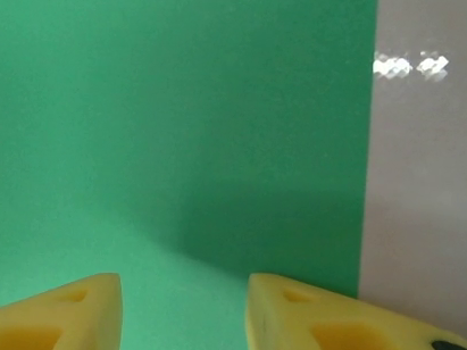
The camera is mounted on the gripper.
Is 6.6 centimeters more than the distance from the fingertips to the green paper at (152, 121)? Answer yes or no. yes
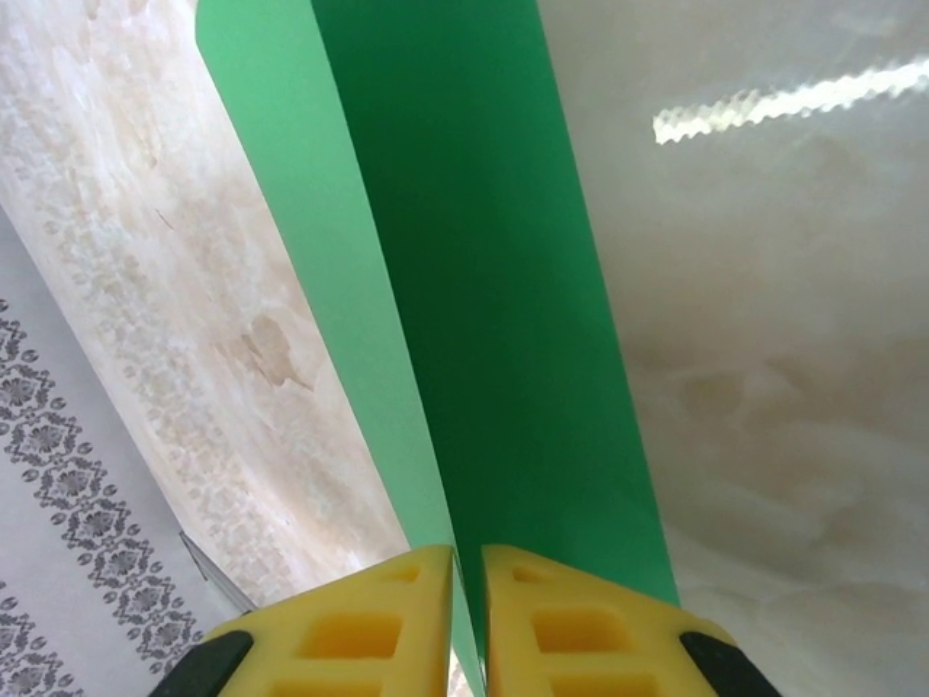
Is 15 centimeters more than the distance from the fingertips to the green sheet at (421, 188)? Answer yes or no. yes
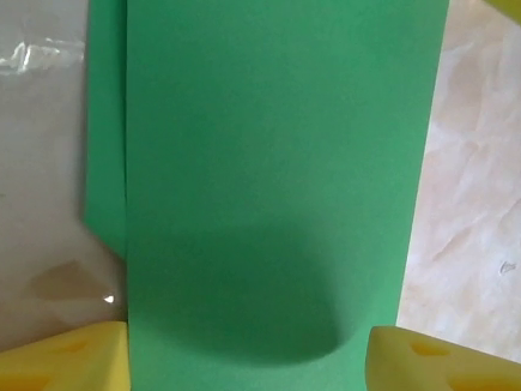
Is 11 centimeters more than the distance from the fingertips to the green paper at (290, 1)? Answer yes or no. yes
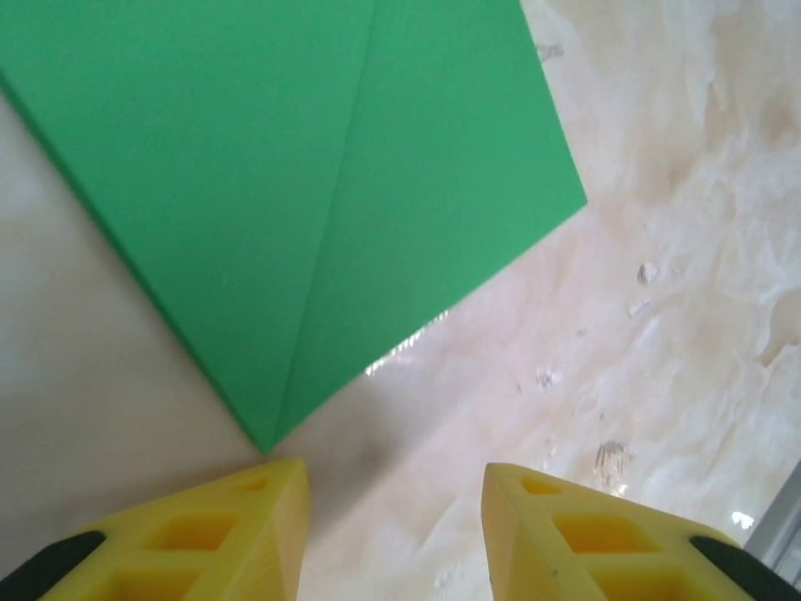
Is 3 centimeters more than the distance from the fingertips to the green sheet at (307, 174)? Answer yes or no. no
